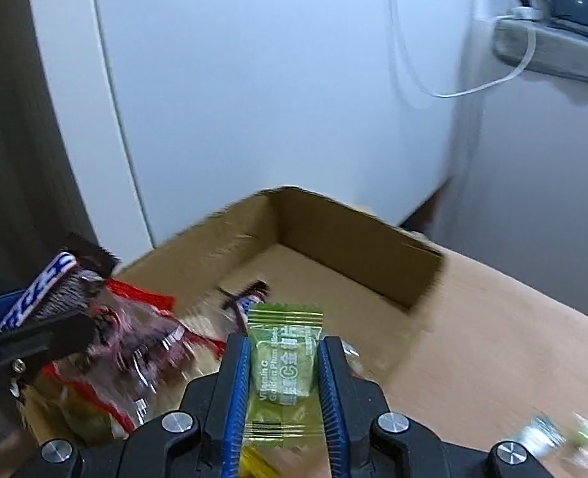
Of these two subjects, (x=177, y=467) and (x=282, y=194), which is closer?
(x=177, y=467)

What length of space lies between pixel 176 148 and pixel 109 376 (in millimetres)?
160

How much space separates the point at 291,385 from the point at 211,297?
21.4 centimetres

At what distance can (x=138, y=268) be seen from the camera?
26.1cm

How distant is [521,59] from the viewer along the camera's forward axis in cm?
53.1

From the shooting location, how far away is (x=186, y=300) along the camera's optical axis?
30.3cm

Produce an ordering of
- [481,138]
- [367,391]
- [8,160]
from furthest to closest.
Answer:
[481,138] → [8,160] → [367,391]

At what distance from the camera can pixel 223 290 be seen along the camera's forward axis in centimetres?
31.9

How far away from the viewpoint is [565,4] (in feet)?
3.004

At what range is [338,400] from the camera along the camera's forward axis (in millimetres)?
87

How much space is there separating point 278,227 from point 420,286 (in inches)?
5.55

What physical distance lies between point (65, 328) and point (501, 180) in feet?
2.452

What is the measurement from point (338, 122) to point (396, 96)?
0.415ft

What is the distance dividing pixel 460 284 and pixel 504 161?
46.1 centimetres

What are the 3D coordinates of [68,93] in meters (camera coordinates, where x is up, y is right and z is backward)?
(0.081, -0.123, -0.183)

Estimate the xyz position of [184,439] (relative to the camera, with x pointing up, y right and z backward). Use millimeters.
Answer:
(-40, -22, -70)

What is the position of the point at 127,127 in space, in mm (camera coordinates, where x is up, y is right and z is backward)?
(70, -103, -224)

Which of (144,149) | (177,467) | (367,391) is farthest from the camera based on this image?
(144,149)

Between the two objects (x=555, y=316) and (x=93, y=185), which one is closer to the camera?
(x=93, y=185)

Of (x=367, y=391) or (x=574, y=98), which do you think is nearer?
(x=367, y=391)

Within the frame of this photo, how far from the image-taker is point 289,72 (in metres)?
0.319

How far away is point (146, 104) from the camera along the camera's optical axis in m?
0.230

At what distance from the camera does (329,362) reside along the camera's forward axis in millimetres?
103
